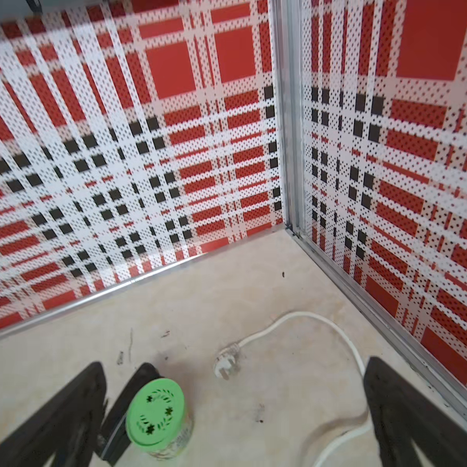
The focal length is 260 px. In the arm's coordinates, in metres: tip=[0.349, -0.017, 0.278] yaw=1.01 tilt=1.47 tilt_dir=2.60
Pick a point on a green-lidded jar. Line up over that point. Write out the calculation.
Green-lidded jar: pixel (156, 412)
Spot straight below the gripper: below the image
Error right in the image ~ -0.125 m
Error up in the image ~ 0.095 m
Image right, in the arm's axes = (cos(yaw), sin(yaw)) = (cos(1.01), sin(1.01)) = (0.532, 0.847)
Image up, in the arm's axes = (-sin(yaw), cos(yaw)) = (-0.847, 0.532)
Move = error right * image right + error up * image up = -0.125 * (0.532, 0.847) + 0.095 * (-0.847, 0.532) = (-0.147, -0.055) m
New position = tip + move = (0.349, -0.017) + (-0.147, -0.055) = (0.202, -0.072) m
Distance to move = sqrt((-0.147)**2 + (-0.055)**2) = 0.157 m
Lined up to begin with (within 0.02 m)? 0.157 >= 0.02, so no
